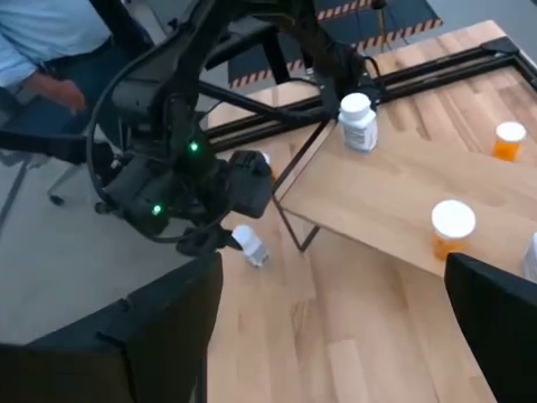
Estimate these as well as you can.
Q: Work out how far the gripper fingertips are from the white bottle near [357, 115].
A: 16.8 in
